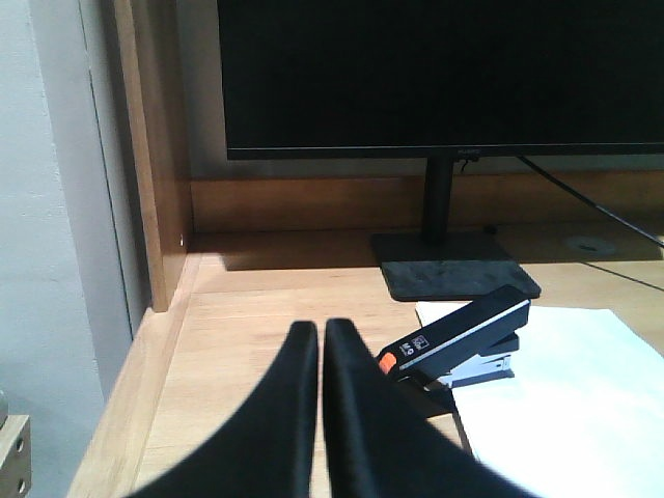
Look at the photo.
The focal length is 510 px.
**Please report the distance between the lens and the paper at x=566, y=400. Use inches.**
Roughly 16.5 in.

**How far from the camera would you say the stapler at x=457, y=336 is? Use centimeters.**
Roughly 40.6 cm.

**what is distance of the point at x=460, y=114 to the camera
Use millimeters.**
About 550 mm.

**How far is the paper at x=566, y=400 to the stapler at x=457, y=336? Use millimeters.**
It comes to 108 mm.

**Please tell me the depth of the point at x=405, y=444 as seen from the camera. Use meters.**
Its depth is about 0.070 m.

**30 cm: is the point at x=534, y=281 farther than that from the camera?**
yes

